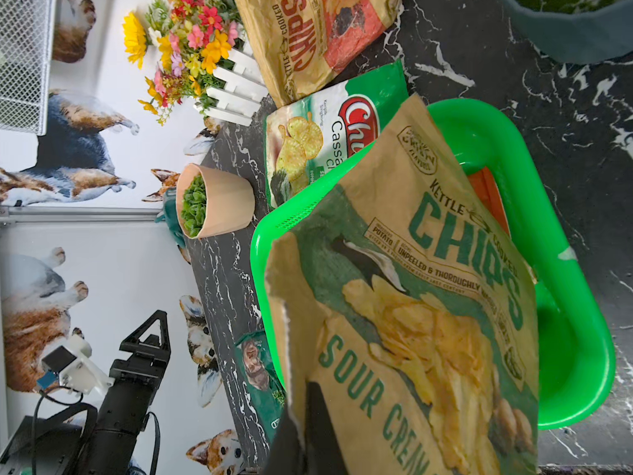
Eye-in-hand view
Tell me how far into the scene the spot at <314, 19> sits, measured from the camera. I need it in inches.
Roughly 18.3 in from the viewpoint.
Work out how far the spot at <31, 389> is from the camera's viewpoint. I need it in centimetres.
Roughly 54.5 cm.
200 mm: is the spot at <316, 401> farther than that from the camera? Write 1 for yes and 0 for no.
0
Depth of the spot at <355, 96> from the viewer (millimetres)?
The spot at <355, 96> sits about 406 mm away.
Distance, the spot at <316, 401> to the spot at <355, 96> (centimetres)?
Somewhere around 40.3 cm.
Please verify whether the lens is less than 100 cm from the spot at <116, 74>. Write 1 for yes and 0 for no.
1
